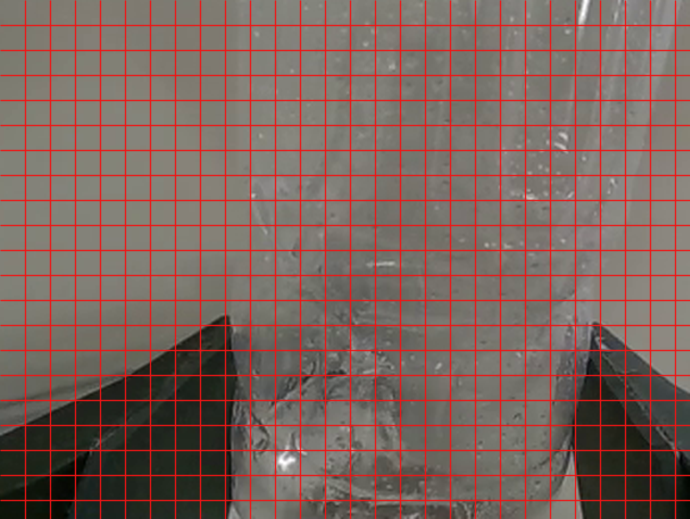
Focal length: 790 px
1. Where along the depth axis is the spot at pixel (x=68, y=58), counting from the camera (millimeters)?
410
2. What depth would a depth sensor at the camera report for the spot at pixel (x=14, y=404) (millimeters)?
637
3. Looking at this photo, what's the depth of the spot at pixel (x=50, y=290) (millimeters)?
557
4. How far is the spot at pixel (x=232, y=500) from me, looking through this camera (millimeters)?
132
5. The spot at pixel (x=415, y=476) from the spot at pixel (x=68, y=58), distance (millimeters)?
355
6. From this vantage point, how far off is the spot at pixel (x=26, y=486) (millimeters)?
73
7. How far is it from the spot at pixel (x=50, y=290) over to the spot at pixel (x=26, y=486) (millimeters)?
513
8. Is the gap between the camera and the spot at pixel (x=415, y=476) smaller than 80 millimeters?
No.
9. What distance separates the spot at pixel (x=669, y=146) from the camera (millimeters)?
634
